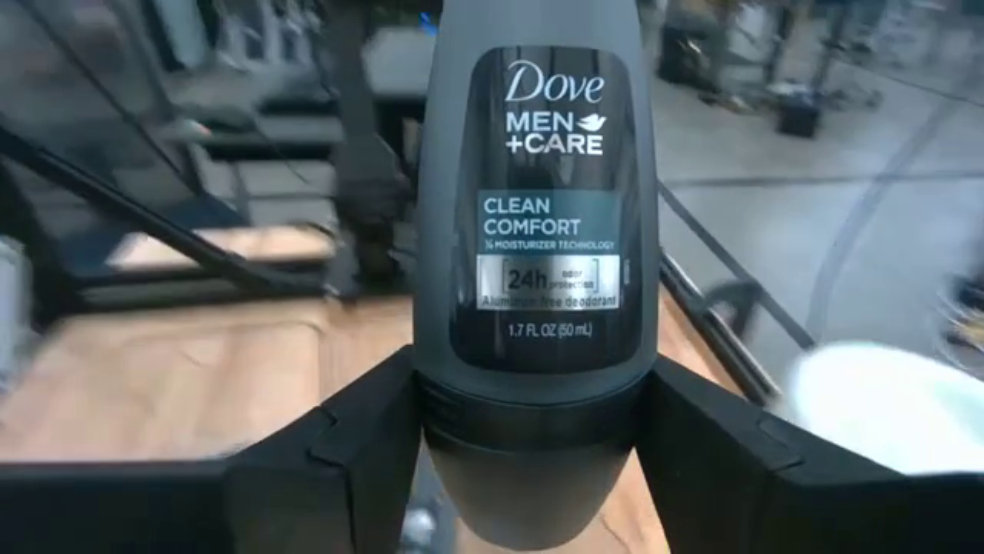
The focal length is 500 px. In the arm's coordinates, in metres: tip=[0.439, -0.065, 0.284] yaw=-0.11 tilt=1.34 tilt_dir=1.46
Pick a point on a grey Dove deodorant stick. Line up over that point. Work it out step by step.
Grey Dove deodorant stick: at (535, 231)
Where the gripper would land: (536, 365)
Error right in the image: about -0.002 m
Error up in the image: about -0.006 m, after correcting for the viewing angle (in raw pixels, the point is above the landing spot)
Image right, in the arm's axes = (cos(yaw), sin(yaw)) = (cos(-0.11), sin(-0.11)) = (0.994, -0.110)
Image up, in the arm's axes = (-sin(yaw), cos(yaw)) = (0.110, 0.994)
Move = error right * image right + error up * image up = -0.002 * (0.994, -0.110) + (-0.006) * (0.110, 0.994) = (-0.003, -0.006) m
Target = tip + move = (0.439, -0.065) + (-0.003, -0.006) = (0.436, -0.071) m
Length of the move = sqrt((-0.003)^2 + (-0.006)^2) = 0.007 m
Already lined up (within 0.02 m)? 0.007 < 0.02, so yes
